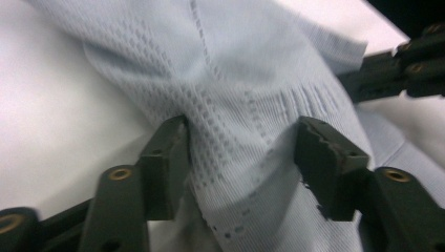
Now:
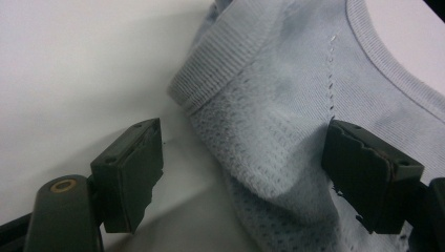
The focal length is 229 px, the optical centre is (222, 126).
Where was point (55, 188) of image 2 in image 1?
on the gripper
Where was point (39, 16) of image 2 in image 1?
out of view
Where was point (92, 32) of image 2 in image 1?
out of view
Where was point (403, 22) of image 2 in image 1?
out of view
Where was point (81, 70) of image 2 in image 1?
out of view
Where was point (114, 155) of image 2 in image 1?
on the gripper
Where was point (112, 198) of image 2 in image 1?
on the gripper
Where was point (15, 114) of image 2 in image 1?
out of view
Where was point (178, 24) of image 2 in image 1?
out of view
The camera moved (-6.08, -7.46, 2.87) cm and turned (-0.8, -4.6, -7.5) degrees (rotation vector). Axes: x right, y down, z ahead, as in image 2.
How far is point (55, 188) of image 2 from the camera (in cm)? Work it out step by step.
In image 1: it moves with the camera, so can't triangulate
Depth: about 6.2 cm
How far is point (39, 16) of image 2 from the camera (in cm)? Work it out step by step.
In image 1: out of view, so can't triangulate
Depth: about 11.3 cm
